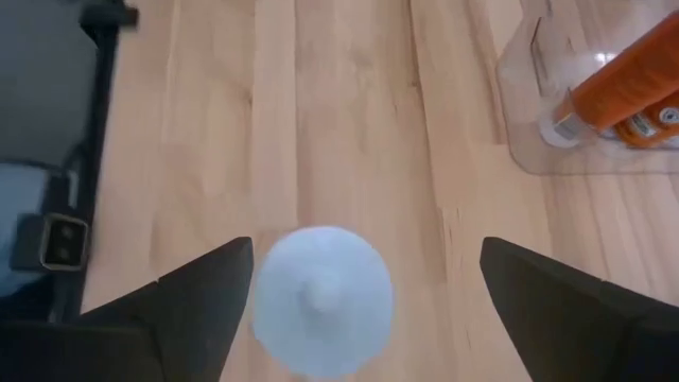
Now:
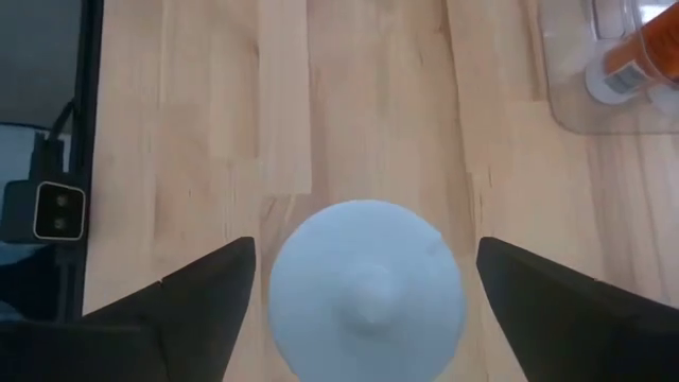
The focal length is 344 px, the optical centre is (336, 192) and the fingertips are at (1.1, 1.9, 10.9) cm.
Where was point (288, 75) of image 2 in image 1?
[277, 122]
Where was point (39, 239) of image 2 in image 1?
[44, 267]
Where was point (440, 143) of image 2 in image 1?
[413, 182]
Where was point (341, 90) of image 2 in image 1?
[325, 137]
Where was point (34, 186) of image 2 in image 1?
[43, 218]
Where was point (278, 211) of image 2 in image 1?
[266, 243]
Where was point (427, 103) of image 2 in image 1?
[401, 147]
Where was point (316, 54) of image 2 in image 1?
[304, 105]
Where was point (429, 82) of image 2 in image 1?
[403, 128]
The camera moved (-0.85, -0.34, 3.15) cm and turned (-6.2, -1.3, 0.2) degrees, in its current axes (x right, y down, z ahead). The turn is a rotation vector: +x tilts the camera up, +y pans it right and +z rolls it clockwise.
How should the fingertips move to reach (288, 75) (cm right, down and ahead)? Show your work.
Match in image 1: (277, 122)
Lens distortion: small
Corrected for the turn = (277, 122) rotated by (6.2, 1.3, -0.2) degrees = (283, 83)
Shift in y = 83 - 75 = 8 px, too small to triangulate
Depth ≈ 32.0 cm
Right of the camera = (x - centre x) * depth / focal length = (288 - 336) * 32.0 / 344 = -4.5 cm
Down from the camera = (y - centre y) * depth / focal length = (75 - 192) * 32.0 / 344 = -10.9 cm
Offset = (right, down, depth) - fingertips = (-4.5, -10.9, 32.0) - (1.1, 1.9, 10.9) = (-5.6, -12.8, 21.1) cm
Would the fingertips close on that exact spot? no
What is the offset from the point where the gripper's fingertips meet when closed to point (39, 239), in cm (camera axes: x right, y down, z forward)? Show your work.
Match in image 1: (44, 267)
Lens distortion: small
Corrected for the turn = (44, 267) rotated by (6.2, 1.3, -0.2) degrees = (62, 229)
Shift in x = 62 - 39 = 23 px
Pixels from centre = 62 - 336 = -274 px
Depth = (focal length * move right - pixels from centre * move ahead) / shift = (344 * (-0.85) - (-274) * 3.15) / 23 = (-292.4 - (-863.1)) / 23 = 570.7 / 23 = 24.8 cm
Right of the camera ≈ -21.7 cm
Down from the camera ≈ 3.4 cm
Offset = (right, down, depth) - fingertips = (-21.7, 3.4, 24.8) - (1.1, 1.9, 10.9) = (-22.8, 1.5, 13.9) cm
Would the fingertips close on that exact spot? no
